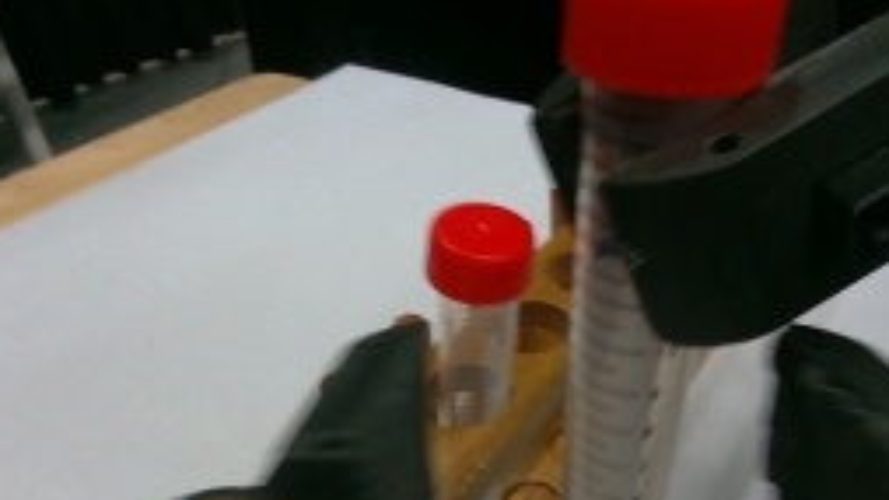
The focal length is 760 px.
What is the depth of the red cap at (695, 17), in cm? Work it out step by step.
Actual size ≈ 2.1 cm
Edge pixels: (565, 17), (782, 17)
Size in the image = 782 - 565 = 217 px
Depth = focal length · actual size / size in the image = 760 · 2.1 / 217 = 7.4 cm
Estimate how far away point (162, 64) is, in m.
2.254
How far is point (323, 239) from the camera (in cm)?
39.3
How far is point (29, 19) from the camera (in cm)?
188.8
